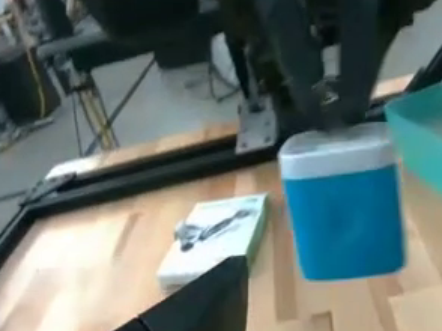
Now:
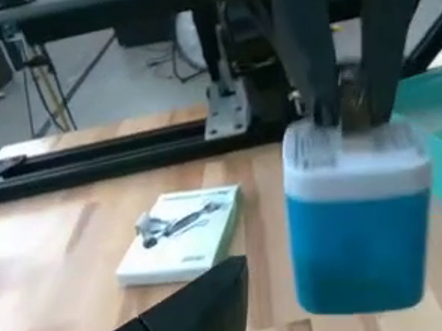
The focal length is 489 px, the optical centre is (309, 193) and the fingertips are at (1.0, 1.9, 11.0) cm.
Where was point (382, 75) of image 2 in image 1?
[354, 83]
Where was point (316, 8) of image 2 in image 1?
[304, 38]
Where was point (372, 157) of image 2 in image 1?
[343, 149]
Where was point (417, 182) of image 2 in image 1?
[381, 159]
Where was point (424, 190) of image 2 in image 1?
[389, 166]
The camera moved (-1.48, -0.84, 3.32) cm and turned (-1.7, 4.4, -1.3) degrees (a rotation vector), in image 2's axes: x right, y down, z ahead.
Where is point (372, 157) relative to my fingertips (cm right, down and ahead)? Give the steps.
Match in image 1: (343, 149)
Lens distortion: small
With the camera's turn undone = (343, 149) rotated by (1.7, -4.4, 1.3) degrees = (307, 135)
Parallax in x = 307 − 372 = -65 px
Pixels from centre = 307 − 309 = -2 px
Depth = (focal length × move right − pixels from centre × move ahead) ÷ parallax = (489 × (-1.48) − (-2) × 3.32) ÷ (-65) = (-723.72 − (-6.64)) ÷ (-65) = -717.08 ÷ (-65) = 11.0 cm
Right of the camera = (x − centre x) × depth ÷ focal length = (372 − 309) × 11.0 ÷ 489 = 1.4 cm
Down from the camera = (y − centre y) × depth ÷ focal length = (157 − 193) × 11.0 ÷ 489 = -0.8 cm
From the fingertips = (right, down, depth) − fingertips = (1.4, -0.8, 11.0) − (1.0, 1.9, 11.0) = (0.4, -2.7, 0.0) cm
Between the fingers? no
